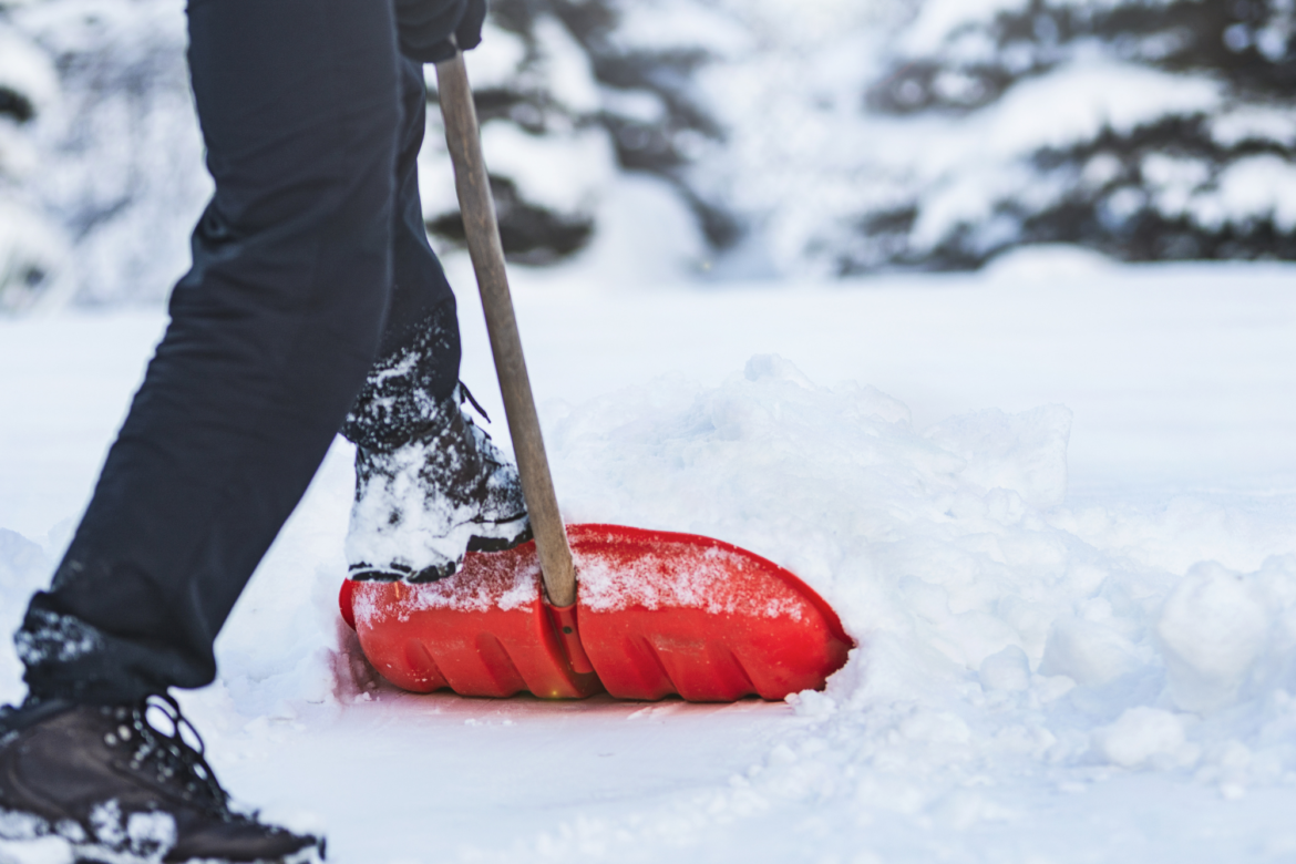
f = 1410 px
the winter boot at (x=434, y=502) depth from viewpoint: 1.34 metres
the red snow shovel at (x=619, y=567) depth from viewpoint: 1.36 metres
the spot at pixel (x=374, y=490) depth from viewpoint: 1.33 metres
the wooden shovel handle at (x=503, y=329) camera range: 1.26 metres
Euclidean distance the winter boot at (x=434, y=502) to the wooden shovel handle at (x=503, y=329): 0.19 metres
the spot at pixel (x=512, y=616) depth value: 1.37 metres
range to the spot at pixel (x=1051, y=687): 1.23 metres
